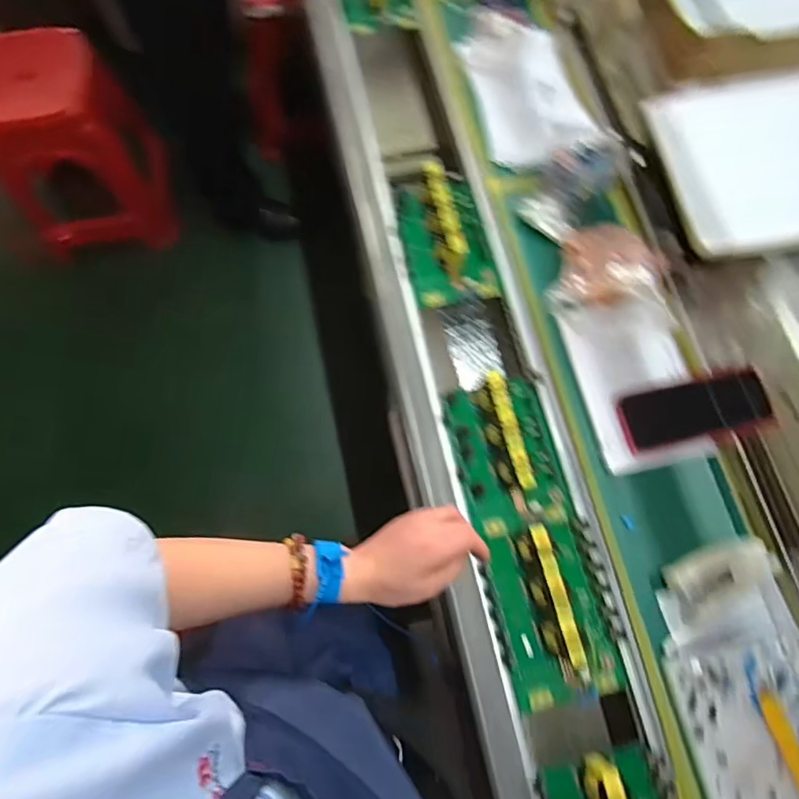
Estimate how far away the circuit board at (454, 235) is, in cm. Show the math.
Opposite edges: (427, 162), (469, 299)
Actual size ~ 19.1 cm
Apparent size = sqrt((469 - 427)**2 + (299 - 162)**2) = 143 px
Focal length ~ 530 px
Depth = focal length * actual size / apparent size = 530 * 19.1 / 143 = 70.8 cm
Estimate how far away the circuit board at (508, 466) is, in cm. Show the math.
Opposite edges: (485, 375), (525, 526)
Actual size ~ 18.4 cm
Apparent size = sqrt((525 - 485)**2 + (526 - 375)**2) = 156 px
Depth = focal length * actual size / apparent size = 530 * 18.4 / 156 = 62.5 cm
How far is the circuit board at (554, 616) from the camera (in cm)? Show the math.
Opposite edges: (520, 530), (571, 699)
Actual size ~ 19.2 cm
Apparent size = sqrt((571 - 520)**2 + (699 - 530)**2) = 177 px
Depth = focal length * actual size / apparent size = 530 * 19.2 / 177 = 57.5 cm
